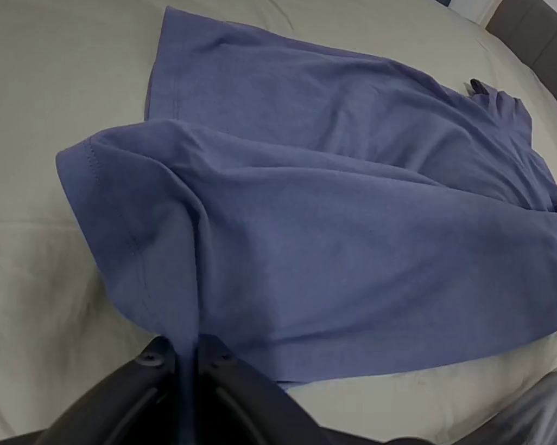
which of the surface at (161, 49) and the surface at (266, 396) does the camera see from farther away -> The surface at (161, 49)
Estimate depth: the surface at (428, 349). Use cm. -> 20.3 centimeters
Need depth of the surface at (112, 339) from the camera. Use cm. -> 12.6 centimeters
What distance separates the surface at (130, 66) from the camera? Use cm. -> 19.7 centimeters
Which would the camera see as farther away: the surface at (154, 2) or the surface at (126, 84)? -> The surface at (154, 2)
